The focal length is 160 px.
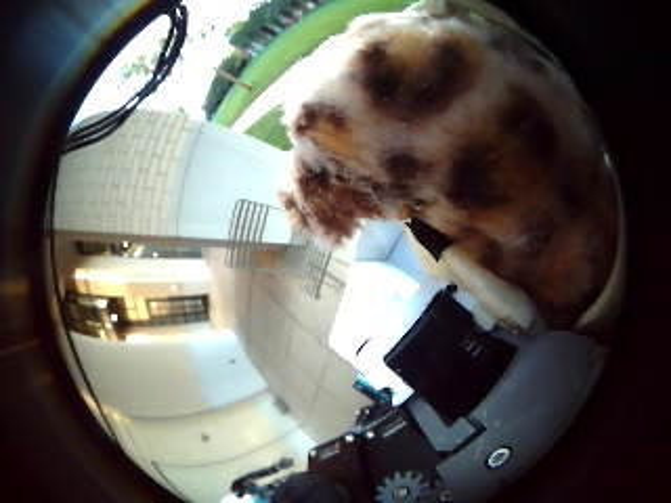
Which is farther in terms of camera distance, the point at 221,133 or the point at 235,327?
the point at 235,327

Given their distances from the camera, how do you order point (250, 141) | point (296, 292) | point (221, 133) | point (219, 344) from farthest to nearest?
point (219, 344) > point (296, 292) > point (250, 141) > point (221, 133)

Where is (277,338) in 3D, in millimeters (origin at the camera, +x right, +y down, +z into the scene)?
(-788, 1288, 2004)

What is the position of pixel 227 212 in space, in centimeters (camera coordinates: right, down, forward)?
(-76.0, -25.1, 100.1)

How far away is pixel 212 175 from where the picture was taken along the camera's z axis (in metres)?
0.861

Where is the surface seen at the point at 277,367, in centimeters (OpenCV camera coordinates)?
(-86.7, 187.4, 203.2)

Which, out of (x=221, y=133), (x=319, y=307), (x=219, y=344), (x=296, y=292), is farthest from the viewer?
(x=219, y=344)

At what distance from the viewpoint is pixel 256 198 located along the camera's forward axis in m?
1.143

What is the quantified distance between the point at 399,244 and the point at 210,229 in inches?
46.00

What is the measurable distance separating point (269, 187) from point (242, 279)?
2.375 meters

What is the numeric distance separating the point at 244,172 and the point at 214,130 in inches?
15.45

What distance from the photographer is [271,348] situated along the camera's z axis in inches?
83.60

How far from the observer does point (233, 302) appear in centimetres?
320.8

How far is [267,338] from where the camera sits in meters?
2.196

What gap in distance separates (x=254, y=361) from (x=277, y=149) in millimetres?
3629

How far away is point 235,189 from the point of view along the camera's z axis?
100.8cm

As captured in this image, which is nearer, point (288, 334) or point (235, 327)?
point (288, 334)

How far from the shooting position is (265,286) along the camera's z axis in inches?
87.65

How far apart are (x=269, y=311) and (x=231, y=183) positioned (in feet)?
6.000

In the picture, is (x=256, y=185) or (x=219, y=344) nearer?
(x=256, y=185)

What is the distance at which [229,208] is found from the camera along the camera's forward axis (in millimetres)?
1007

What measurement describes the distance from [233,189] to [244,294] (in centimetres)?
244.4

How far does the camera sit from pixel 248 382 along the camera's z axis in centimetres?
225.3
